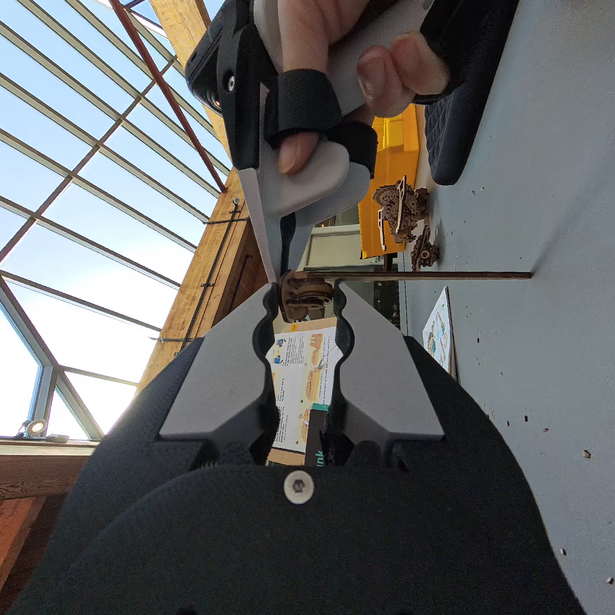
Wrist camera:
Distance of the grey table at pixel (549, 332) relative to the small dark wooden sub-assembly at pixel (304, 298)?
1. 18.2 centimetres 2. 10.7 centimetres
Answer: 2.
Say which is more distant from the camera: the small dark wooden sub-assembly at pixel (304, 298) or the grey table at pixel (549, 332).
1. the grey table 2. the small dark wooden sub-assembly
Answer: 2.
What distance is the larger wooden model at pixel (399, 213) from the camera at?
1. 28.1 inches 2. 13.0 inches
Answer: 2.
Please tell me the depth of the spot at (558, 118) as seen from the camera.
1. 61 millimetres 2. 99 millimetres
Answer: 2.
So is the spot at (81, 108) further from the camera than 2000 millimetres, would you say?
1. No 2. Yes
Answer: 2.
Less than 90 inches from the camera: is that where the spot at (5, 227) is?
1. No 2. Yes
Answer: 1.
